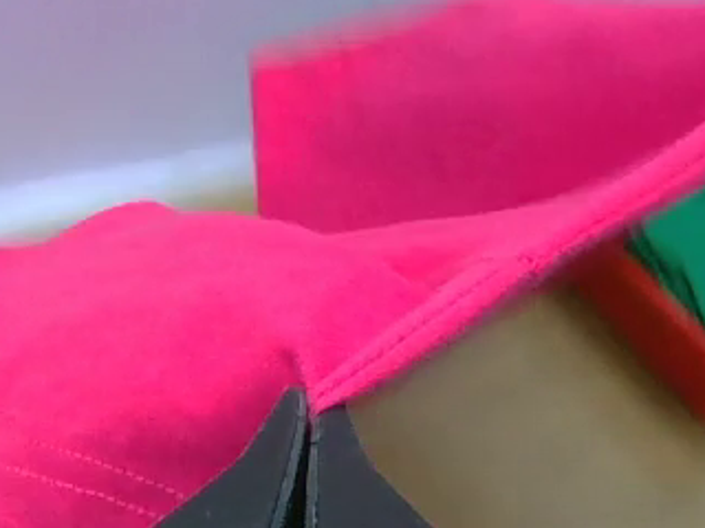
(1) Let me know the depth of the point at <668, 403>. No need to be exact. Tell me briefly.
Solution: Roughly 75cm from the viewpoint.
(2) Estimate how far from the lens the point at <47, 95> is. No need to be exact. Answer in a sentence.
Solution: The depth is 69cm.
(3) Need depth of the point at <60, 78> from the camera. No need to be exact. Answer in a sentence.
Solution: The depth is 69cm.
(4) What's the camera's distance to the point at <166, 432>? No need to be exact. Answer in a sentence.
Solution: It's about 16cm away.
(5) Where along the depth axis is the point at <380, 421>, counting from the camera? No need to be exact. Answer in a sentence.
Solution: The point at <380, 421> sits about 68cm away.
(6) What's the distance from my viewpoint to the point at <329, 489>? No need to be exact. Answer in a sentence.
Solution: The point at <329, 489> sits about 10cm away.
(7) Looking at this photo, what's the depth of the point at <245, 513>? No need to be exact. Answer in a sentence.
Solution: I'd say 9cm.
